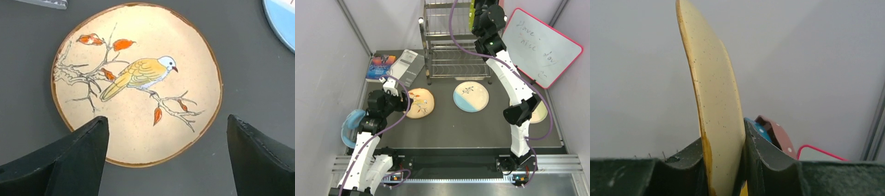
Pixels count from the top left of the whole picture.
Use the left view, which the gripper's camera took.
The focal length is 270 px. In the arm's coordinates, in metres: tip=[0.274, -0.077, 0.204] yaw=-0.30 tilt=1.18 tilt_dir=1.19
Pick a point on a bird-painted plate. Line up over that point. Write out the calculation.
Bird-painted plate: pixel (137, 84)
Where the gripper would land: (142, 148)
Gap right in the image ≈ -0.008 m
Gap up in the image ≈ 0.078 m
Image right, in the arm's axes = (cos(yaw), sin(yaw)) = (cos(-0.30), sin(-0.30)) = (0.955, -0.296)
Image up, in the arm's axes = (-sin(yaw), cos(yaw)) = (0.296, 0.955)
Move = gap right * image right + gap up * image up = -0.008 * (0.955, -0.296) + 0.078 * (0.296, 0.955) = (0.015, 0.077) m
Target = tip + move = (0.274, -0.077) + (0.015, 0.077) = (0.289, 0.000) m
Distance to move = sqrt(0.015^2 + 0.077^2) = 0.078 m
Lined up before moving (within 0.02 m)? 0.078 >= 0.02, so no
